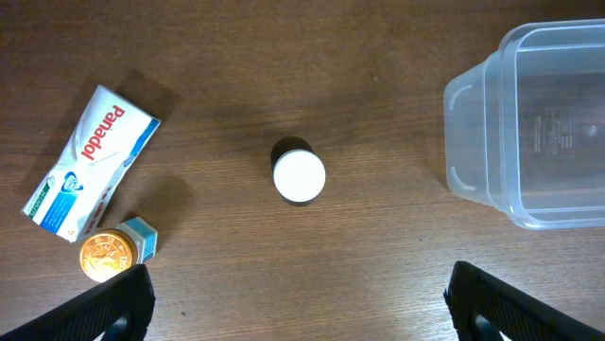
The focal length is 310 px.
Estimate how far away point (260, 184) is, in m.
0.285
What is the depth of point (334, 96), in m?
0.287
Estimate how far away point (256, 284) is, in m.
0.287
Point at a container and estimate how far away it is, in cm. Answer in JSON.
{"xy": [517, 162], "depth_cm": 19.5}
